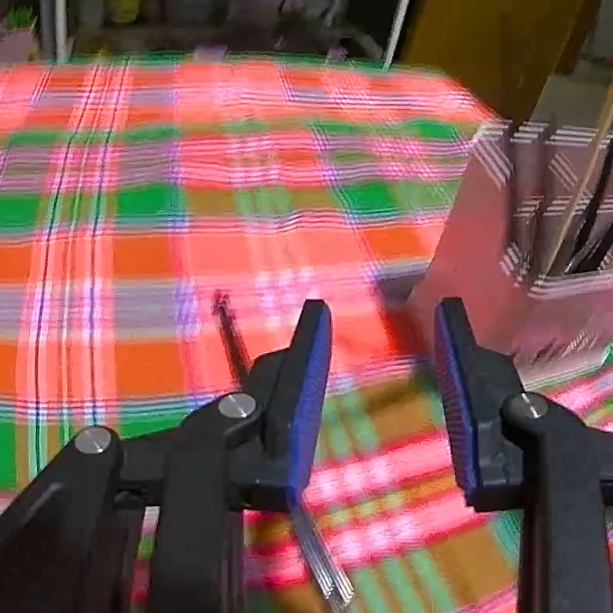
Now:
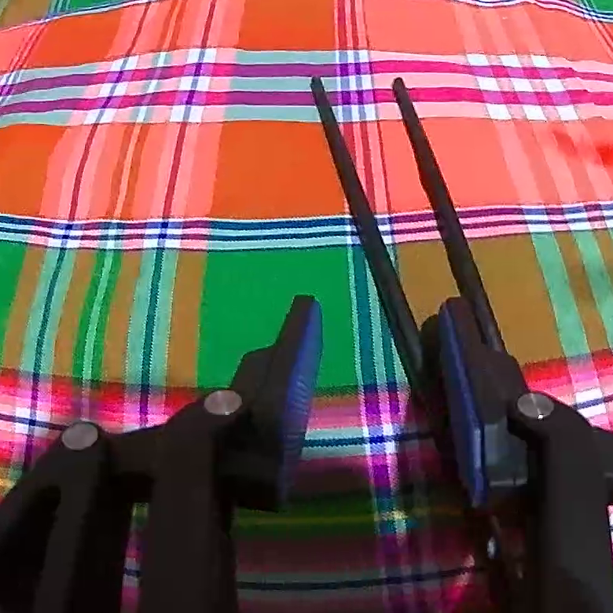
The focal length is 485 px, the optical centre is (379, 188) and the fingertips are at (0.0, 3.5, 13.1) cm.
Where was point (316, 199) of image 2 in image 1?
[171, 384]
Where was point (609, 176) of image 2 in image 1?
[343, 357]
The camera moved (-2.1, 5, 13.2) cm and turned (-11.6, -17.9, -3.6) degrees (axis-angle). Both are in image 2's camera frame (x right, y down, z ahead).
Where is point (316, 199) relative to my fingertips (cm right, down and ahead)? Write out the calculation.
Same point in image 1: (171, 384)
Lens distortion: too large to triangulate
Depth by eye ≈ 15.0 cm
Right of the camera = (x - centre x) * depth / focal length = (316 - 379) * 15.0 / 485 = -1.9 cm
Down from the camera = (y - centre y) * depth / focal length = (199 - 188) * 15.0 / 485 = 0.3 cm
Offset = (right, down, depth) - fingertips = (-1.9, 0.3, 15.0) - (0.0, 3.5, 13.1) = (-1.9, -3.2, 1.9) cm
Between the fingers? no
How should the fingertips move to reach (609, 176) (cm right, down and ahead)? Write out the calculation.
Same point in image 1: (343, 357)
Lens distortion: too large to triangulate
Depth by eye ≈ 16.6 cm
Right of the camera ≈ 8.6 cm
Down from the camera ≈ -0.5 cm
Offset = (right, down, depth) - fingertips = (8.6, -0.5, 16.6) - (0.0, 3.5, 13.1) = (8.6, -4.0, 3.5) cm
Between the fingers? no
